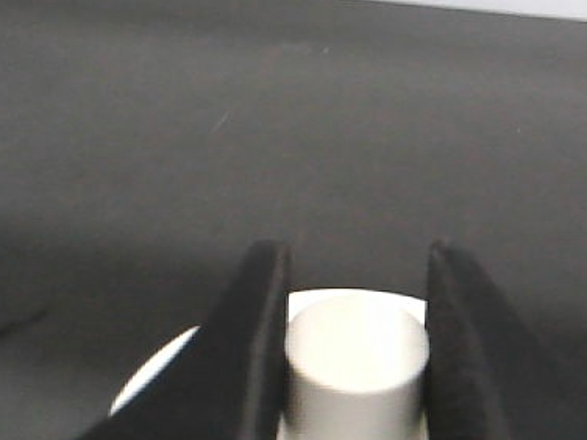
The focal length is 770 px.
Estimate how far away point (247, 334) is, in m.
0.09
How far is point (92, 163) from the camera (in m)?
0.44
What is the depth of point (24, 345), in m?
0.31
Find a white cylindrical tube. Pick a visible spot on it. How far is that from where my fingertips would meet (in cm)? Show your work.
Where the fingertips would meet: at (362, 302), depth ≈ 12.0 cm
White cylindrical tube: at (355, 348), depth ≈ 11.2 cm
Ahead = object depth - fingertip depth = 11.2 - 12.0 = -0.8 cm
Right of the fingertips ≈ -0.1 cm
Down from the fingertips ≈ 0.4 cm
Distance = sqrt(ahead^2 + right^2 + down^2) = sqrt((-0.8)^2 + (-0.1)^2 + 0.4^2) = 0.9 cm
